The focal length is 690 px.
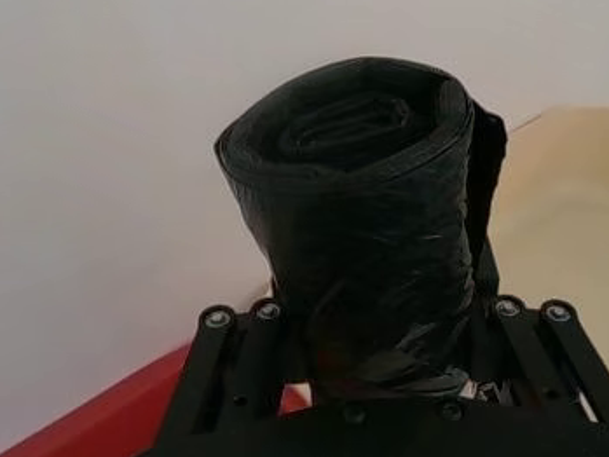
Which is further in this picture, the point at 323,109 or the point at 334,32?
the point at 334,32

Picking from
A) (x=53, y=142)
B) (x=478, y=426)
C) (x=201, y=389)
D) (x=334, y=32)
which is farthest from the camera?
(x=334, y=32)

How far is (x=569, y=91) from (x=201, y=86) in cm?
34.1

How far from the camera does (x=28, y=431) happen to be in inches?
14.64

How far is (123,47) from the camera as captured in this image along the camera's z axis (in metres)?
0.30

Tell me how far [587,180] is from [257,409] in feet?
1.66

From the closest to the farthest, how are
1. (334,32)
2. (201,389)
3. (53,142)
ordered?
1. (201,389)
2. (53,142)
3. (334,32)

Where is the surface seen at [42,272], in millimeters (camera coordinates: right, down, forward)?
(-120, 20, 332)

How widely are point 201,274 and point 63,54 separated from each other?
14.7 cm

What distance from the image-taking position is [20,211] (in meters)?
0.31

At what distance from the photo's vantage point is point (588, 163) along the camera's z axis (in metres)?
0.56

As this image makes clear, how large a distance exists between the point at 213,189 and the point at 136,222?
4.3cm

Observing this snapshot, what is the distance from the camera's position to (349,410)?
4.49 inches

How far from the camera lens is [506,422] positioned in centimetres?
10.9

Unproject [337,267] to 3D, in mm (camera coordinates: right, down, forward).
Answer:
(6, 7, 131)

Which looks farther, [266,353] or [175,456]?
[266,353]

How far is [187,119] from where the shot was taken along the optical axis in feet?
1.11

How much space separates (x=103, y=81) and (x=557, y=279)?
0.35 meters

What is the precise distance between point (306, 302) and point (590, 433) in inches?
2.35

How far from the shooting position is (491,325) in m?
0.15

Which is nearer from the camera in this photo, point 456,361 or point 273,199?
point 273,199

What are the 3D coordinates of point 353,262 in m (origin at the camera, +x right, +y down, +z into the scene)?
(0.009, 0.006, 0.129)

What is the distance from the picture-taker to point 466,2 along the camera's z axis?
1.381ft
